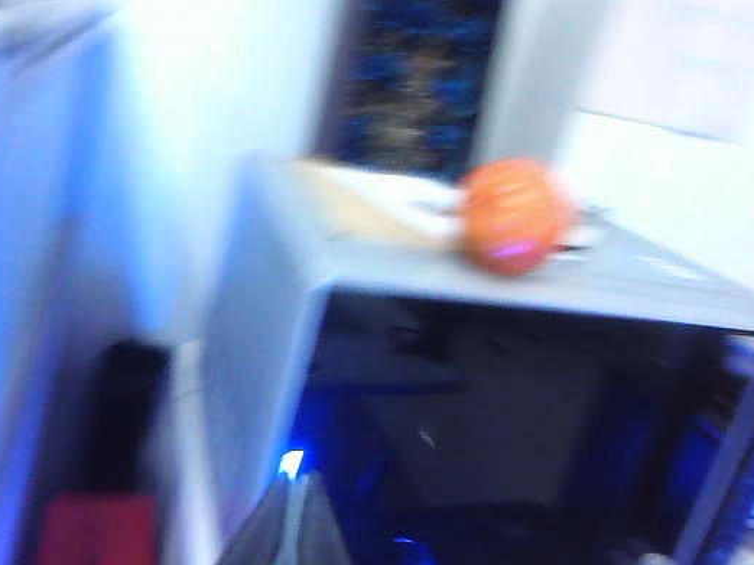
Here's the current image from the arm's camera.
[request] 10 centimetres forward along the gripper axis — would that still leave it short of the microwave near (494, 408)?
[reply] Yes.
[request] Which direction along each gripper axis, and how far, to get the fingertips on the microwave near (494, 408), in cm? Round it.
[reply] 9 centimetres right, 23 centimetres down, 25 centimetres forward.
